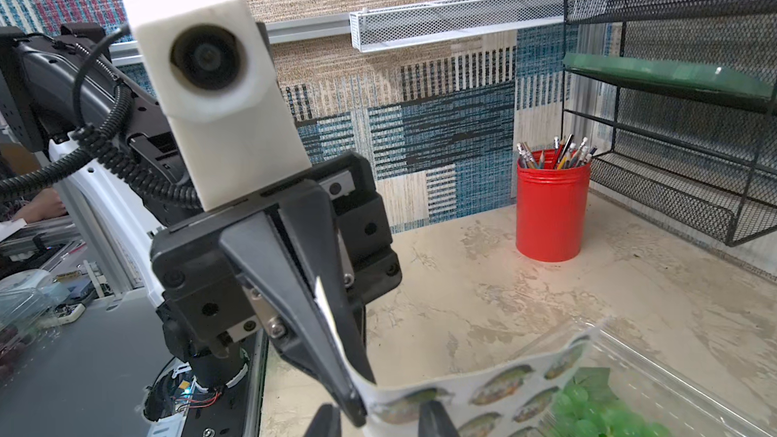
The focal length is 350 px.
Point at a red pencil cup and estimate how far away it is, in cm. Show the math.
Pixel: (552, 192)
Endpoints: (553, 169), (553, 261)
Span in pixels = 261 − 169 = 92 px
Physical span ≈ 15.2 cm
Depth = focal length × physical span ÷ span in pixels = 350 × 15.2 ÷ 92 = 57.8 cm
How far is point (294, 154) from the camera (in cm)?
16.4
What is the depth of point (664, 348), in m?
0.422
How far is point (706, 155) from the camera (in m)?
0.558
